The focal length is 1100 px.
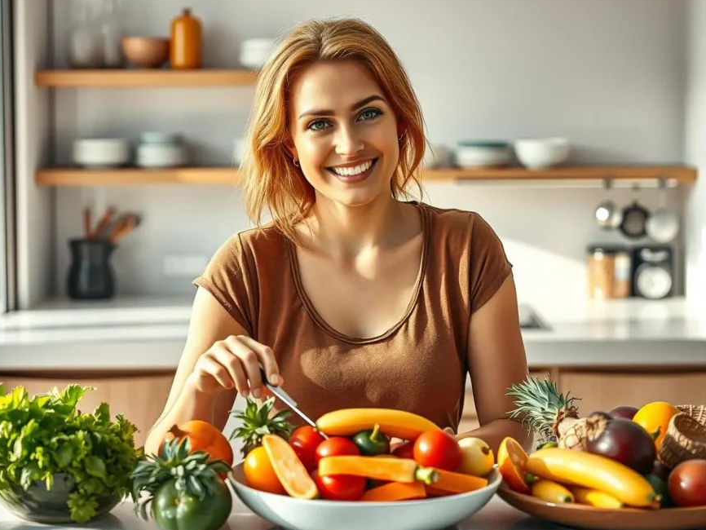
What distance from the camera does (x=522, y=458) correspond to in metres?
1.37

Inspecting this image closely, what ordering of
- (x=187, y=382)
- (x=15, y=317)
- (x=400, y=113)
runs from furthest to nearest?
(x=15, y=317) > (x=400, y=113) > (x=187, y=382)

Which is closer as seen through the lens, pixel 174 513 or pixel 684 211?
pixel 174 513

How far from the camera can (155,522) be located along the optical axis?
1.36 meters

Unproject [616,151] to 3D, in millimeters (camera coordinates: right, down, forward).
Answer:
(938, -405, 3900)

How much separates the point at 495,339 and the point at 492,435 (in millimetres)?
230

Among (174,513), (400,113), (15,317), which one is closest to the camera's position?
(174,513)

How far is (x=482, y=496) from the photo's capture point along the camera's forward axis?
4.16 ft

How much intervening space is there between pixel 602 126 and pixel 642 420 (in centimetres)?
265

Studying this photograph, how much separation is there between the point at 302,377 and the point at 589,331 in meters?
1.52

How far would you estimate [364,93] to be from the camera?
189 centimetres

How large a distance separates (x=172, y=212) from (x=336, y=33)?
2173 millimetres

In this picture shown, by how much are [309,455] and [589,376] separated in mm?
1952

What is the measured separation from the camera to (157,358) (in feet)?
10.3

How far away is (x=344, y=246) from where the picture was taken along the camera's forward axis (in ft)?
6.68

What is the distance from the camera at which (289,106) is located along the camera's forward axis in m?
1.94

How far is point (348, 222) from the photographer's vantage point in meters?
2.04

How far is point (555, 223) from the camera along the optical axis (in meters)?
3.91

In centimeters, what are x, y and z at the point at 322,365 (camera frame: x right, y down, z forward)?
(-5, 17, 190)

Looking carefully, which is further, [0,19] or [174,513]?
[0,19]

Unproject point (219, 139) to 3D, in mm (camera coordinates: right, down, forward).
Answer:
(-480, -450, 3949)

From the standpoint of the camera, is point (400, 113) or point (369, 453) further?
point (400, 113)

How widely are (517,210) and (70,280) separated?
1.59m
